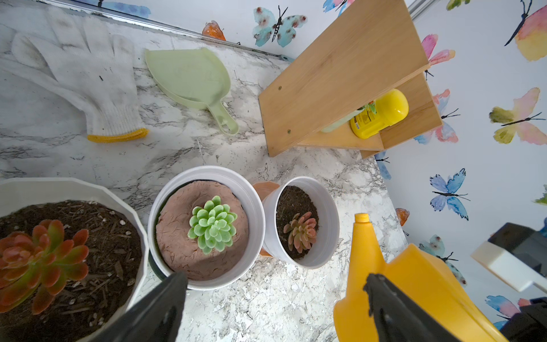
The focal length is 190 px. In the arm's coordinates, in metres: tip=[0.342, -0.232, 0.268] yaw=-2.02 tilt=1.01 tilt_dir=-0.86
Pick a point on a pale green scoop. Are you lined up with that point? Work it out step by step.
Pale green scoop: pixel (191, 76)
Where the gripper would land if it went straight down: (199, 272)
Gap right in the picture ≈ -0.053 m
Gap up in the picture ≈ 0.331 m
Picture right, in the arm's axes = (cos(yaw), sin(yaw)) = (cos(-2.02), sin(-2.02)) = (-0.434, -0.901)
Picture up, in the arm's axes = (-sin(yaw), cos(yaw)) = (0.901, -0.434)
Move = gap right * picture right + gap up * picture up = -0.053 * (-0.434, -0.901) + 0.331 * (0.901, -0.434) = (0.321, -0.096) m
Goal = tip + move = (0.342, -0.232) + (0.321, -0.096) = (0.663, -0.328) m
Distance to move = sqrt(0.321^2 + (-0.096)^2) = 0.335 m
Lined up (within 0.02 m)? 0.335 >= 0.02, so no
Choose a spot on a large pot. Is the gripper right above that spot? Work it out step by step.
Large pot: pixel (80, 189)
Where the gripper would land if it went straight down: (199, 272)
Gap right in the picture ≈ -0.119 m
Gap up in the picture ≈ 0.066 m
Picture right, in the arm's axes = (cos(yaw), sin(yaw)) = (cos(-2.02), sin(-2.02)) = (-0.434, -0.901)
Picture up, in the arm's axes = (-sin(yaw), cos(yaw)) = (0.901, -0.434)
Move = gap right * picture right + gap up * picture up = -0.119 * (-0.434, -0.901) + 0.066 * (0.901, -0.434) = (0.111, 0.079) m
Goal = tip + move = (0.342, -0.232) + (0.111, 0.079) = (0.453, -0.153) m
Distance to move = sqrt(0.111^2 + 0.079^2) = 0.136 m
Lined up (within 0.02 m)? 0.136 >= 0.02, so no
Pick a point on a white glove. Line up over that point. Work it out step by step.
White glove: pixel (92, 71)
Where the gripper would land if it went straight down: (199, 272)
Gap right in the picture ≈ -0.181 m
Gap up in the picture ≈ 0.257 m
Picture right, in the arm's axes = (cos(yaw), sin(yaw)) = (cos(-2.02), sin(-2.02)) = (-0.434, -0.901)
Picture up, in the arm's axes = (-sin(yaw), cos(yaw)) = (0.901, -0.434)
Move = gap right * picture right + gap up * picture up = -0.181 * (-0.434, -0.901) + 0.257 * (0.901, -0.434) = (0.310, 0.052) m
Goal = tip + move = (0.342, -0.232) + (0.310, 0.052) = (0.652, -0.180) m
Distance to move = sqrt(0.310^2 + 0.052^2) = 0.314 m
Already lined up (within 0.02 m)? 0.314 >= 0.02, so no
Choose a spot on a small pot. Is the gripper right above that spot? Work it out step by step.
Small pot: pixel (322, 251)
Where the gripper would land if it went straight down: (199, 272)
Gap right in the picture ≈ 0.187 m
Gap up in the picture ≈ 0.027 m
Picture right, in the arm's axes = (cos(yaw), sin(yaw)) = (cos(-2.02), sin(-2.02)) = (-0.434, -0.901)
Picture up, in the arm's axes = (-sin(yaw), cos(yaw)) = (0.901, -0.434)
Move = gap right * picture right + gap up * picture up = 0.187 * (-0.434, -0.901) + 0.027 * (0.901, -0.434) = (-0.057, -0.180) m
Goal = tip + move = (0.342, -0.232) + (-0.057, -0.180) = (0.285, -0.412) m
Distance to move = sqrt((-0.057)^2 + (-0.180)^2) = 0.189 m
Lined up (within 0.02 m)? 0.189 >= 0.02, so no
